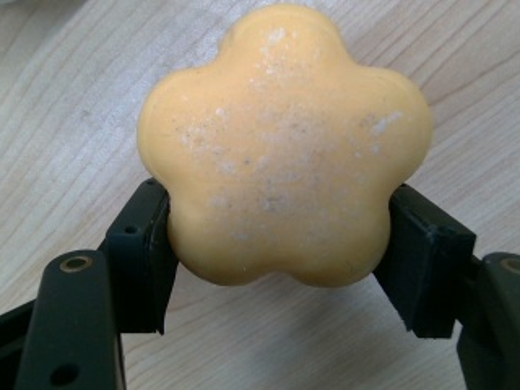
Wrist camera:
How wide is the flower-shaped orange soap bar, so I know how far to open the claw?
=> 5.8cm.
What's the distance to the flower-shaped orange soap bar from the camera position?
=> 6.8cm.
